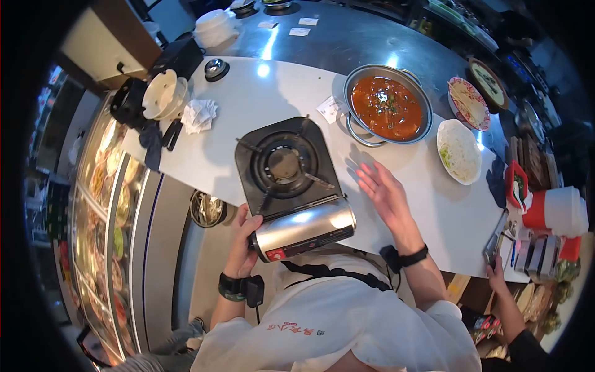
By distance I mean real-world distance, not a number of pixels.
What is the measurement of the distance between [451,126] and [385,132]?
0.236 meters

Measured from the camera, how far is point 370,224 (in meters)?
0.449

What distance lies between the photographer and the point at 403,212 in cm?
33.6

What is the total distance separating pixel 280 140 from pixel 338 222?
180 millimetres

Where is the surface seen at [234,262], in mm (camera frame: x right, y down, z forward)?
(-141, 132, 309)

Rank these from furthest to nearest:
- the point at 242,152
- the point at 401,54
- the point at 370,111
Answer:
the point at 401,54 > the point at 370,111 > the point at 242,152

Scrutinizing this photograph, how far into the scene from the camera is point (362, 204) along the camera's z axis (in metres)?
0.455

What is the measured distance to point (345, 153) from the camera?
47.1 cm

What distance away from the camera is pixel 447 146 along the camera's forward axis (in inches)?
16.56

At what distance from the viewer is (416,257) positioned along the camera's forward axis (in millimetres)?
321

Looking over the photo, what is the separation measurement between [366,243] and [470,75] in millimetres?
898

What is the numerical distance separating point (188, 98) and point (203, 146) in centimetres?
18.4

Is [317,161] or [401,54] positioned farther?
[401,54]

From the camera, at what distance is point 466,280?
85.1cm

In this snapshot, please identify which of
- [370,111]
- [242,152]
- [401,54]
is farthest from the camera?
[401,54]

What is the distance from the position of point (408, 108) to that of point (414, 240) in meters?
0.356

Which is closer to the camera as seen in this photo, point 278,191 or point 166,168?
point 278,191

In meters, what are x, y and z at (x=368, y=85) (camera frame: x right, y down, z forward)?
(0.160, -0.295, 0.463)

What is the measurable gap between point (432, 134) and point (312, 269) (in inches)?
19.57

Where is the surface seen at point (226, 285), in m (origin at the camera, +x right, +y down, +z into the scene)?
(-0.165, 0.185, 0.309)

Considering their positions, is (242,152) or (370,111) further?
(370,111)

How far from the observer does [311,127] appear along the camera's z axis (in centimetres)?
33.8

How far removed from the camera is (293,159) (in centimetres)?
32.6
